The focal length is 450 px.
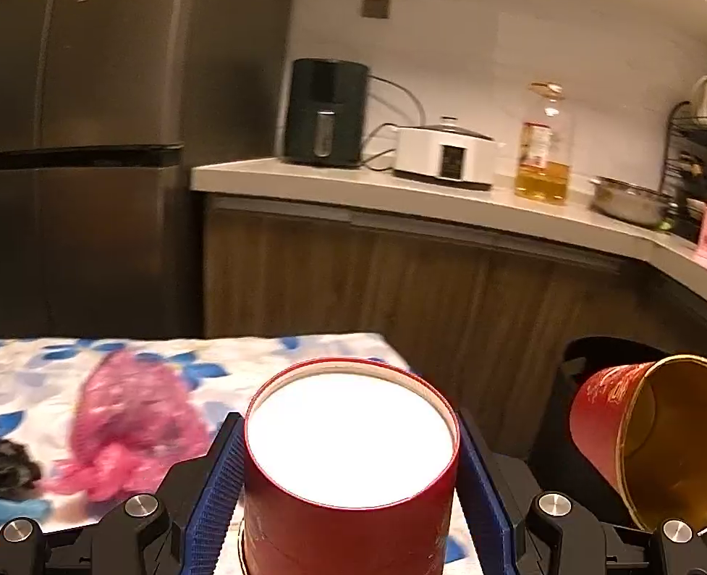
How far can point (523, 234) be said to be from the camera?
84.2cm

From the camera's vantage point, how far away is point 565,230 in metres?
0.81

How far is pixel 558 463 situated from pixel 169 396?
0.33 m

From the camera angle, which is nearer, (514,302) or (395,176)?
(514,302)

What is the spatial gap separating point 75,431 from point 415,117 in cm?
129.3

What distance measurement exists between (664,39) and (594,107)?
0.43 m

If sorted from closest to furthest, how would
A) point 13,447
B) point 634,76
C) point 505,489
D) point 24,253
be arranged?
point 505,489, point 13,447, point 24,253, point 634,76

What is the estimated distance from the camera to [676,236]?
42.43 inches

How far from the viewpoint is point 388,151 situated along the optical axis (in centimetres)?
128.8

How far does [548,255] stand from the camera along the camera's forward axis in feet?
2.78

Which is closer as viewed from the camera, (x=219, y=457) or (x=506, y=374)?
(x=219, y=457)

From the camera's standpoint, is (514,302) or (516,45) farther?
(516,45)

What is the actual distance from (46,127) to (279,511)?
1033 mm

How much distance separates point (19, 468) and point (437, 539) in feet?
0.88

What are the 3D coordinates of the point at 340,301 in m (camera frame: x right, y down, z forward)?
(-0.028, 0.030, 0.940)

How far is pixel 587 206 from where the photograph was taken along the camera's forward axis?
4.074 ft

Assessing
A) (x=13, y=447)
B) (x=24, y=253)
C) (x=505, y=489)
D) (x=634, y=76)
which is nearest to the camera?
(x=505, y=489)

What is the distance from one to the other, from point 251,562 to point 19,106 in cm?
111.9

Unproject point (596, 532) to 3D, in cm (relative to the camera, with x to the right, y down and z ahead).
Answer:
(4.5, 4.4, 6.3)

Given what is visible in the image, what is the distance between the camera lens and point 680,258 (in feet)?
2.13

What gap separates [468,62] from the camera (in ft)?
4.07

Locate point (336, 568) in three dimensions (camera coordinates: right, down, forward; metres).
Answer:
(-0.004, 0.066, 0.089)

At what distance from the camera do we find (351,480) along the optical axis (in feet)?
0.27
